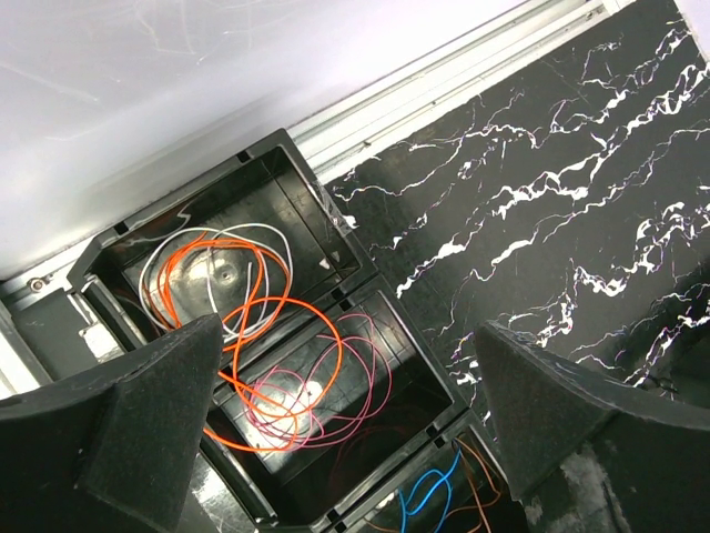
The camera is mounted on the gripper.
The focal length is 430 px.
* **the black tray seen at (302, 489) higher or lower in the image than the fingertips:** Lower.
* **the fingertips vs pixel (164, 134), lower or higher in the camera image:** Lower.
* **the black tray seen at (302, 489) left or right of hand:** Left.
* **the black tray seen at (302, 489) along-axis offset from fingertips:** 0.6 centimetres.
